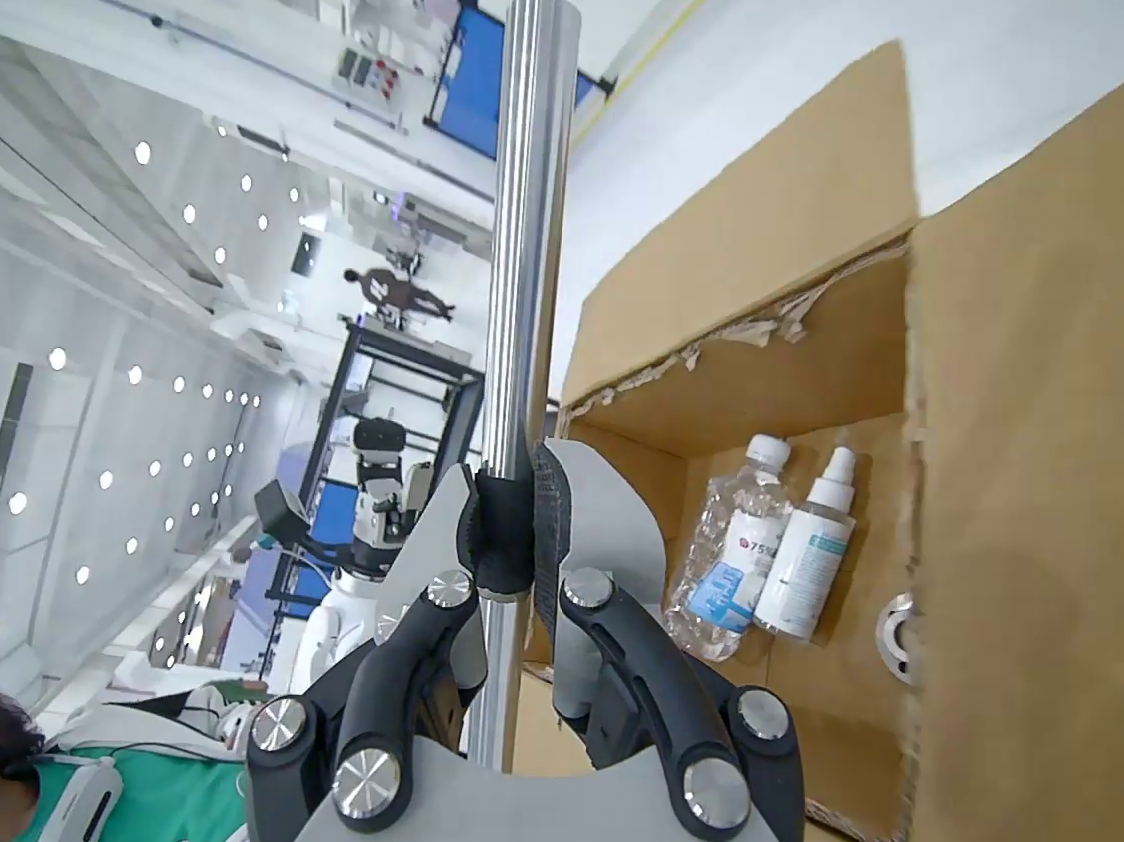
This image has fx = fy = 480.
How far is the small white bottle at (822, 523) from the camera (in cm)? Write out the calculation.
True span ~ 13.2 cm
Edge pixels: (779, 632), (851, 451)
Span in pixels = sqrt((851 - 779)**2 + (632 - 451)**2) = 195 px
Distance from the camera = focal length * true span / span in pixels = 480 * 13.2 / 195 = 32.5 cm
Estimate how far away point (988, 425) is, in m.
0.147
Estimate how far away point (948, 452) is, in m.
0.157
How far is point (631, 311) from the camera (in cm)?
37.7
